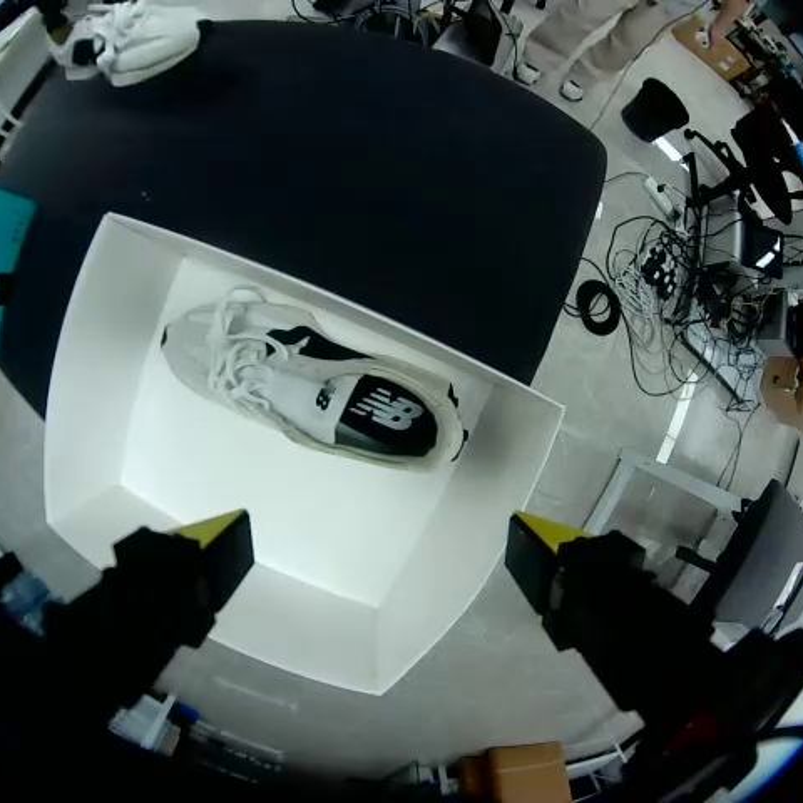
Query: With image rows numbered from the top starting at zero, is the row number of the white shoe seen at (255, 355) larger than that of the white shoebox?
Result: No.
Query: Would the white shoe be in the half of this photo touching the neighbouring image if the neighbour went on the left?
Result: Yes.
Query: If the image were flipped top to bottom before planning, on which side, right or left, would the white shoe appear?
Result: Left.
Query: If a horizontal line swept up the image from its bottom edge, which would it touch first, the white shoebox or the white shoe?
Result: The white shoebox.
